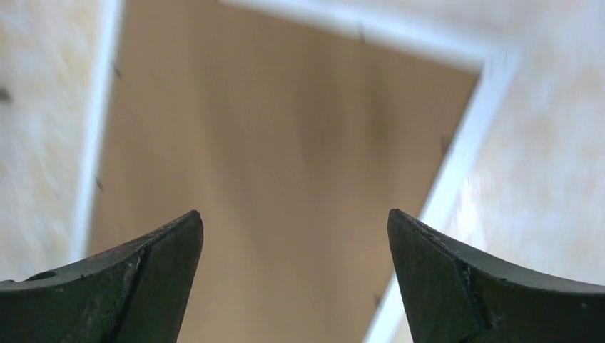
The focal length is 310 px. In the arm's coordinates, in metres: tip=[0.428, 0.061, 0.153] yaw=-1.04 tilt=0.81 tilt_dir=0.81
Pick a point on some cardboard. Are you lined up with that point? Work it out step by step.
Cardboard: pixel (271, 158)
Where the gripper would land if it went straight down: (337, 182)
Gap right in the image ≈ -0.062 m
Gap up in the image ≈ 0.020 m
Image right, in the arm's axes = (cos(yaw), sin(yaw)) = (cos(-1.04), sin(-1.04)) = (0.506, -0.862)
Image up, in the arm's axes = (-sin(yaw), cos(yaw)) = (0.862, 0.506)
Move = gap right * image right + gap up * image up = -0.062 * (0.506, -0.862) + 0.020 * (0.862, 0.506) = (-0.014, 0.064) m
Goal = tip + move = (0.428, 0.061) + (-0.014, 0.064) = (0.414, 0.125) m
Length of the move = sqrt((-0.014)^2 + 0.064^2) = 0.066 m
Lined up (within 0.02 m)? 0.066 >= 0.02, so no
